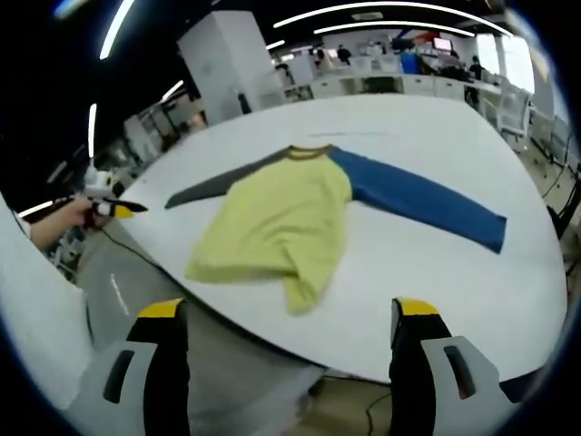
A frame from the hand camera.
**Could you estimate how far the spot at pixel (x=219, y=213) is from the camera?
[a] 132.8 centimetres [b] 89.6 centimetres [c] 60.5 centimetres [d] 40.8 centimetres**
d

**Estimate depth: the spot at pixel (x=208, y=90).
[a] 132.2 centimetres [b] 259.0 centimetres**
b

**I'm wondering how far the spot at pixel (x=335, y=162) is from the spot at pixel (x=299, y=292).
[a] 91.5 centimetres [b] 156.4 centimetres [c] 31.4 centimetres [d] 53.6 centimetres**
c

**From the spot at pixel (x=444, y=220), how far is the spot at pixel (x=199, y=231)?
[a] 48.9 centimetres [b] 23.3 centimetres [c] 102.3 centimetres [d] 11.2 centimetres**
a

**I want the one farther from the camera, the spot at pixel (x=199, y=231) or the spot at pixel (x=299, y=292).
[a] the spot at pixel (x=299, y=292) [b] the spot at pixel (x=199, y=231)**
b

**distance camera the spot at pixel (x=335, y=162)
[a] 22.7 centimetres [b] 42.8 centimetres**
b

